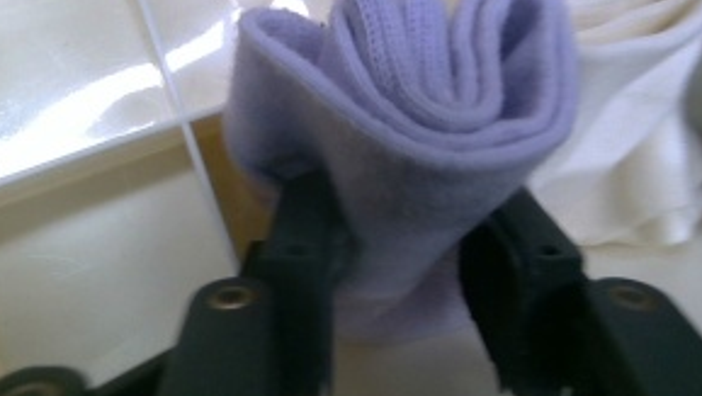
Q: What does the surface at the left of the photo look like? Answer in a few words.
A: Glossy, cream-coloured and tile-like
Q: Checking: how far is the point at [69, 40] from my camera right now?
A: Estimated at 12.1 centimetres.
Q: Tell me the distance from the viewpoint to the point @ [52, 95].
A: Somewhere near 12.0 centimetres.
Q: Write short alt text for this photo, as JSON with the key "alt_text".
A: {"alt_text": "Close-up of a black robot gripper around a folded lilac cloth, with white fabric behind it"}
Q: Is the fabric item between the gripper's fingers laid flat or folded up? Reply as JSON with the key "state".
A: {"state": "folded up"}
